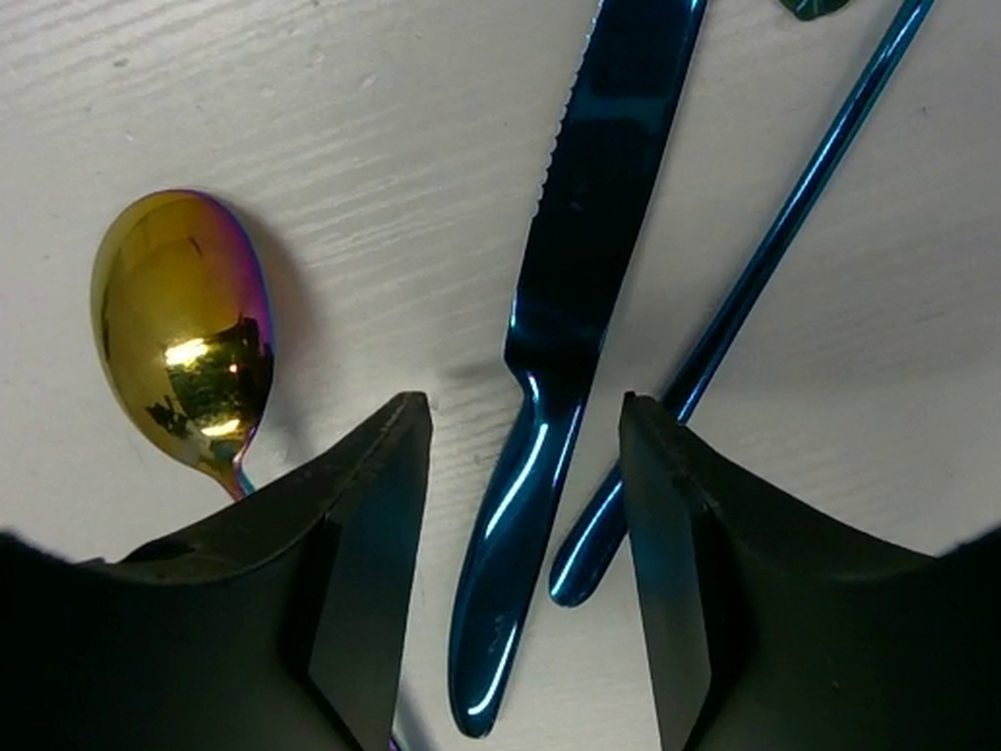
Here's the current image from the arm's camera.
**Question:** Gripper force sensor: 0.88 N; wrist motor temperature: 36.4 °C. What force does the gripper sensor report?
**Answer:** The gripper force sensor reports 0.88 N.

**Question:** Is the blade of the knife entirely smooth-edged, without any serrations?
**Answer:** No, part of its edge is serrated.

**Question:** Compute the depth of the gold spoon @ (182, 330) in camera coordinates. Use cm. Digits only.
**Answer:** 14.3

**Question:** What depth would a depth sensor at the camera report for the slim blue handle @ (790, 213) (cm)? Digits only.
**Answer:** 14.1

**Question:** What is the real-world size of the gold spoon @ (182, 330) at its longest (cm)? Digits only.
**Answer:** 5.4

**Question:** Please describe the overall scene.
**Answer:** Several pieces of shiny, colourful metallic cutlery rest on a pale surface with a faint grain-like texture. Two dark gripper fingers extend into view from the lower part of the photograph. A small portion of a green object is visible at the top edge.

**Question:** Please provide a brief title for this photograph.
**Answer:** Shiny Metallic Cutlery Beneath a Gripper

